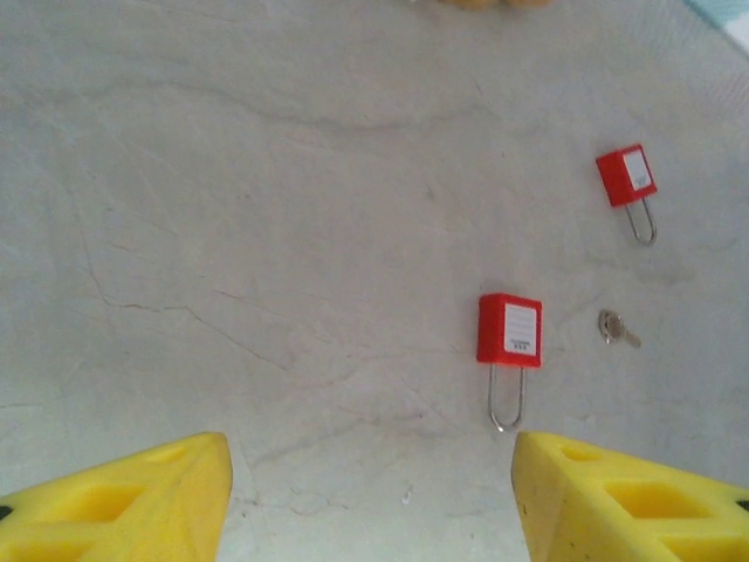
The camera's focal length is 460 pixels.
1. Turning the picture 90 degrees clockwise into portrait, which half would hold the red padlock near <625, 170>, the bottom or top?
Bottom
2. Suppose the gripper grabbed at its current spot and missed the thin metal key near <612, 328>; from the camera's view, was the thin metal key near <612, 328> to the left or right of the miss?
Right
3. Which side edge of the frame is the red padlock closest to: left or right?
Right
4. If the thin metal key near <612, 328> were pushed a little toward the right edge of the frame, would it get farther from the centre?
Yes
